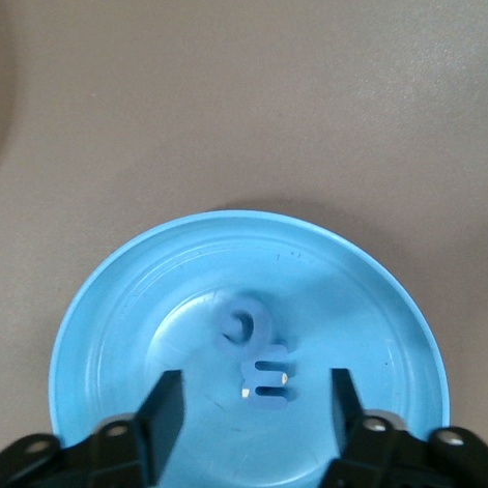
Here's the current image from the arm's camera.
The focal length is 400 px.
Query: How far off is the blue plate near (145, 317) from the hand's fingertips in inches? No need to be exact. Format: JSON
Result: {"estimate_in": 3}
